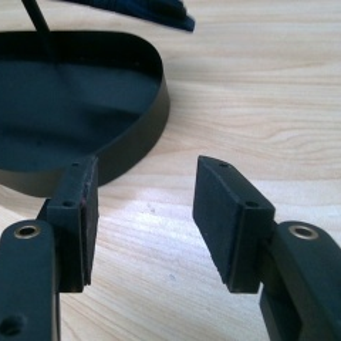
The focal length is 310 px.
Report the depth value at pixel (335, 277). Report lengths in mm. 60 mm
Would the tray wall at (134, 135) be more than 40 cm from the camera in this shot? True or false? false
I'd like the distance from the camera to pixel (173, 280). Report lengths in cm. 15.6 cm
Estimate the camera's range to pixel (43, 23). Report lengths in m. 0.269 m
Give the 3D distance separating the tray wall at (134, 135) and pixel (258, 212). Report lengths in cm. 12.3 cm
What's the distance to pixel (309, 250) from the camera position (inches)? 2.6 in
